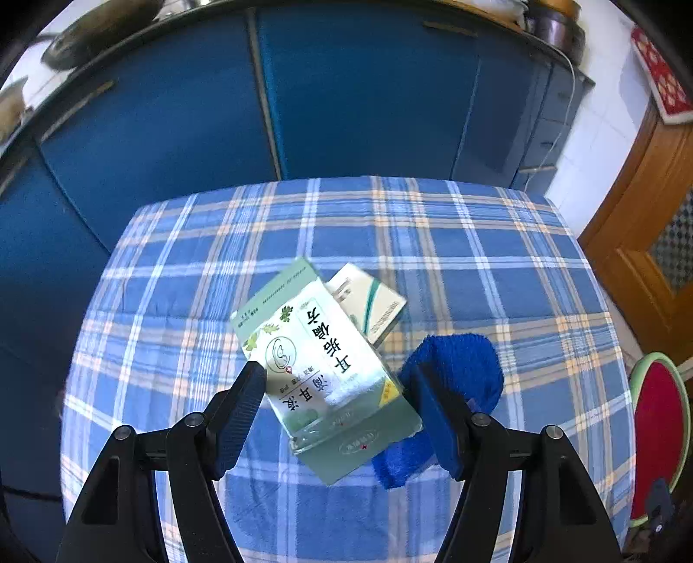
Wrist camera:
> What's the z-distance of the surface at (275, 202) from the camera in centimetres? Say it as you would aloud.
twenty-six centimetres
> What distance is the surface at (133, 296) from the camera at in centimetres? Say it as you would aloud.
twenty-one centimetres
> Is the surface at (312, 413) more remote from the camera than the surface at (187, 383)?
no
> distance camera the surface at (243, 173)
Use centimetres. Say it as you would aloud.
forty-two centimetres
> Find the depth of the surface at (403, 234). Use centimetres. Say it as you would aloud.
twenty-three centimetres
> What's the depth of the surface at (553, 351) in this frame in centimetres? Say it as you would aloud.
sixteen centimetres
